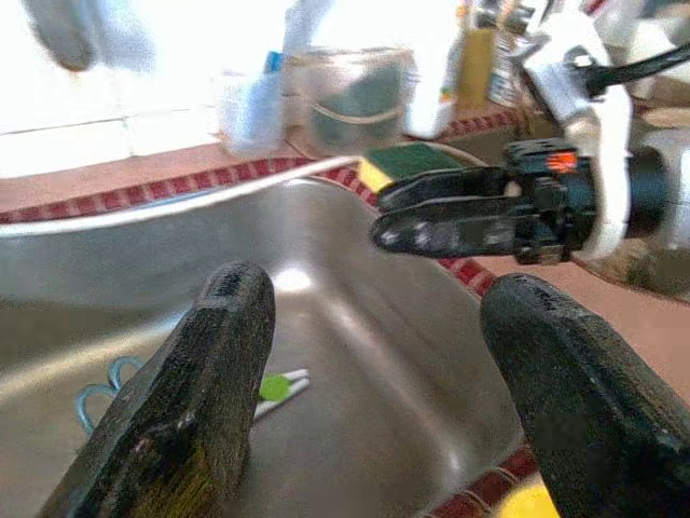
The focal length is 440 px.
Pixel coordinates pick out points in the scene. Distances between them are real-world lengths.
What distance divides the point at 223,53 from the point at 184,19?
4.4 centimetres

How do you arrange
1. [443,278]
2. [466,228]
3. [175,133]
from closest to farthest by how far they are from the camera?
[466,228], [443,278], [175,133]

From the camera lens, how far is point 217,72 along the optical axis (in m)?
0.39

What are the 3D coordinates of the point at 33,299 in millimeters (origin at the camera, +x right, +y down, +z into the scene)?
(-266, 39, 364)

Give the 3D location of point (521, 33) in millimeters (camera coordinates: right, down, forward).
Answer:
(208, -264, 518)

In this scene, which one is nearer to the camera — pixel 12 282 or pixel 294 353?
pixel 12 282

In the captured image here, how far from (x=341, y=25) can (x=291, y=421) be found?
0.41 meters

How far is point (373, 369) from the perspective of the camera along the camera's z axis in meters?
0.41

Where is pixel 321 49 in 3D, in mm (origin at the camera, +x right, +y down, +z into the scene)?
(-28, -222, 469)

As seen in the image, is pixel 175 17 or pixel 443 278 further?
pixel 175 17

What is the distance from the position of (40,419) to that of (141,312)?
119 mm

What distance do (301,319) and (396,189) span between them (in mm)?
266

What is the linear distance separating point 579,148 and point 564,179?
0.02 meters

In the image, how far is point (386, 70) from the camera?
403mm

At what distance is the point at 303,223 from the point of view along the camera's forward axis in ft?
1.46

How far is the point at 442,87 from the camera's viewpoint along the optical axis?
1.499 feet

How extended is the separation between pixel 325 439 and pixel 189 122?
0.33m

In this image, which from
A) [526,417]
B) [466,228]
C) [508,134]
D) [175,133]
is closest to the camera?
[526,417]

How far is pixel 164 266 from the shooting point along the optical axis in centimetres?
41.2

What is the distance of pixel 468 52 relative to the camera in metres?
0.54

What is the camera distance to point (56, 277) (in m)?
0.36

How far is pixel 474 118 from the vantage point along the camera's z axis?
1.814 feet

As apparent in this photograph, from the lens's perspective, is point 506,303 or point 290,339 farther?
point 290,339
